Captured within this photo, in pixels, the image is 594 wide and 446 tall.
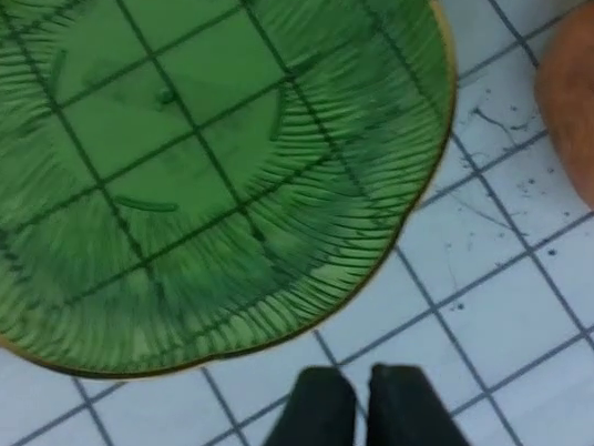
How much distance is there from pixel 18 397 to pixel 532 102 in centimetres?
24.9

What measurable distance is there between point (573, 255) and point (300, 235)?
0.12 meters

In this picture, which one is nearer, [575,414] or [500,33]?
[575,414]

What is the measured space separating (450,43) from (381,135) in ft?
0.16

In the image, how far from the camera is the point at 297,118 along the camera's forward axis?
43.3 centimetres

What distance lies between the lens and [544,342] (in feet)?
1.34

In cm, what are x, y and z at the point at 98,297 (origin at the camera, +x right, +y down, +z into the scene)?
(-8.2, 3.1, 42.1)

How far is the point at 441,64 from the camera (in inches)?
15.74

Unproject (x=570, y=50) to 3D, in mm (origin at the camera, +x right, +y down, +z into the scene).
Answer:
(106, -67, 384)

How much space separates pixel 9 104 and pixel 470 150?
0.20 metres

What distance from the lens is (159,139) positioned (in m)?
0.44

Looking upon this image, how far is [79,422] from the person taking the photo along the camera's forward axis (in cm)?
41.6

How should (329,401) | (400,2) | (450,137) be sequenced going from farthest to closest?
(400,2) > (450,137) > (329,401)

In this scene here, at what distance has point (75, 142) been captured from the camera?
43.8cm

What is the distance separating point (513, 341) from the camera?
41.0cm

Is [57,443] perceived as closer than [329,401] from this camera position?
No

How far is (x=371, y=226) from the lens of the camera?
1.321ft

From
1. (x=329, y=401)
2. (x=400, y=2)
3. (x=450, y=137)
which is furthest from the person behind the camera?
(x=400, y=2)

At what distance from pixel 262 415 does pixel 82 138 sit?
0.14 meters

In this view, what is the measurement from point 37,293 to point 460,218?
179 millimetres

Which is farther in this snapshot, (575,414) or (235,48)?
(235,48)

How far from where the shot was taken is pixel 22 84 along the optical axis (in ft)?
1.46

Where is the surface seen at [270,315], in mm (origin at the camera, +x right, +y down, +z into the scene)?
(-10, 37, 398)
